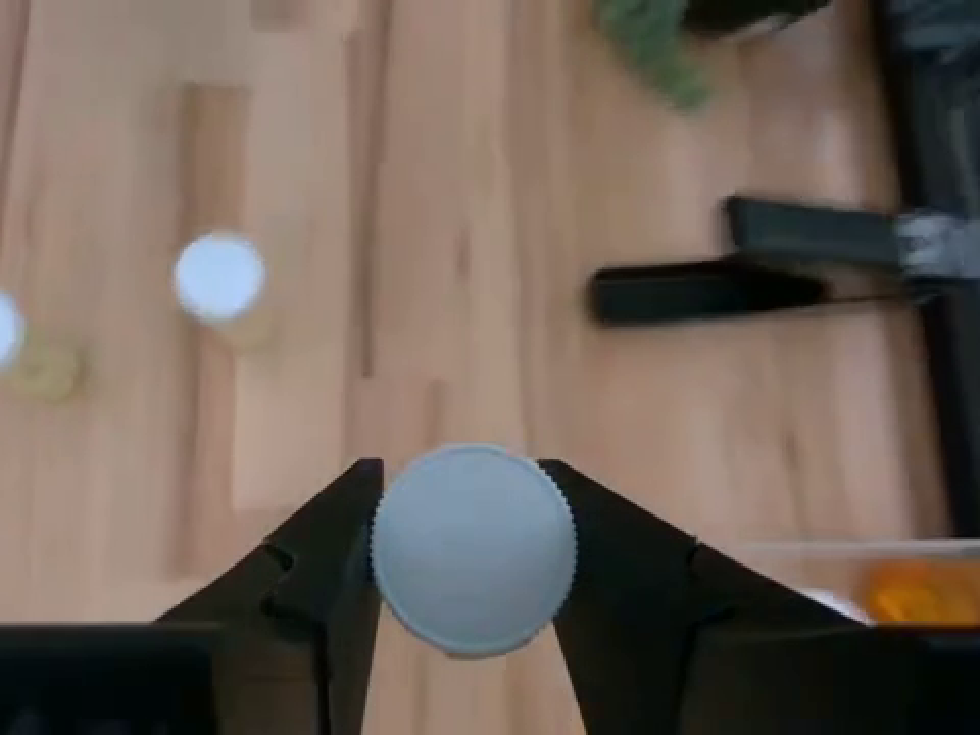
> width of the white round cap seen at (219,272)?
1.1 in
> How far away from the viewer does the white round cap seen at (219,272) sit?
7.9 in
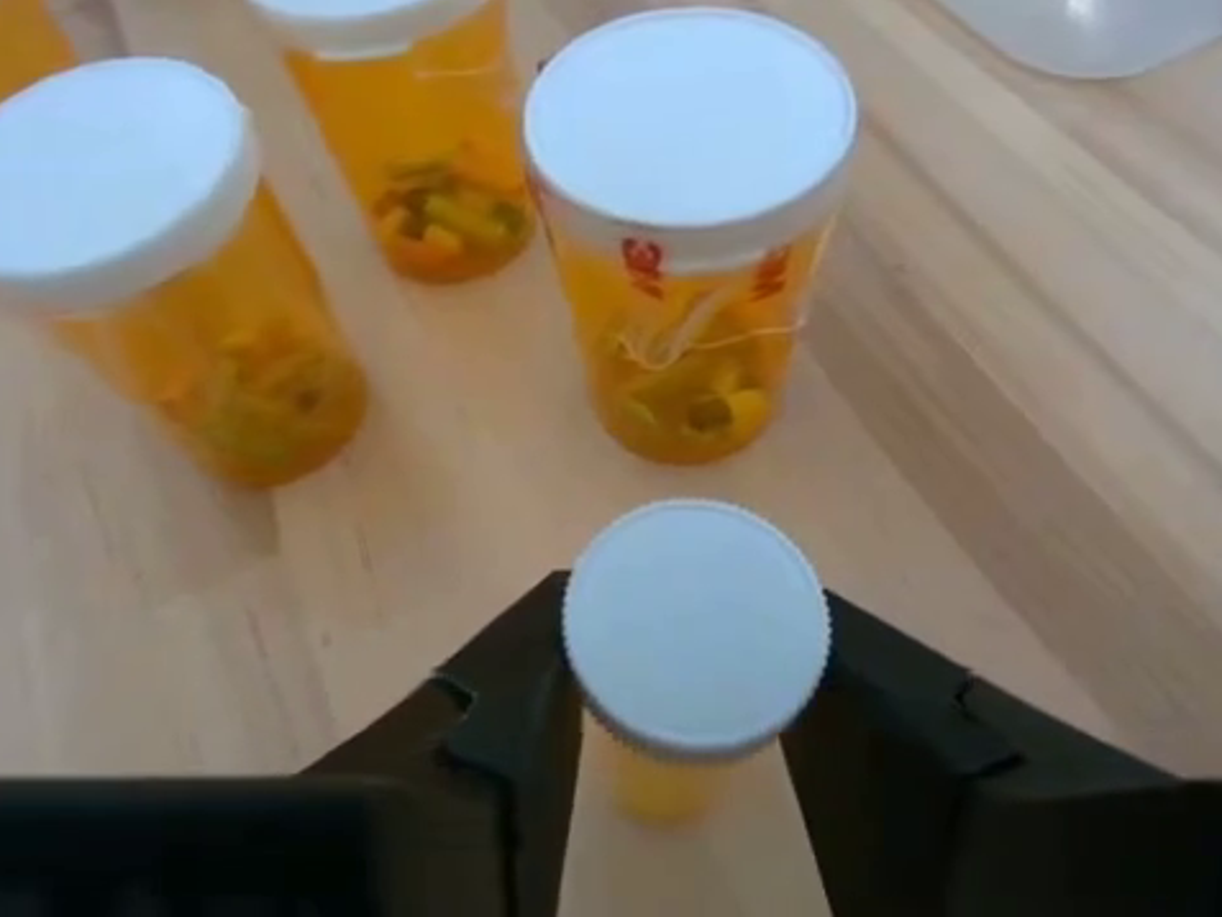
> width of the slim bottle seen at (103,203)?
1.6 in
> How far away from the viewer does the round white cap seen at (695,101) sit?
4.4 in
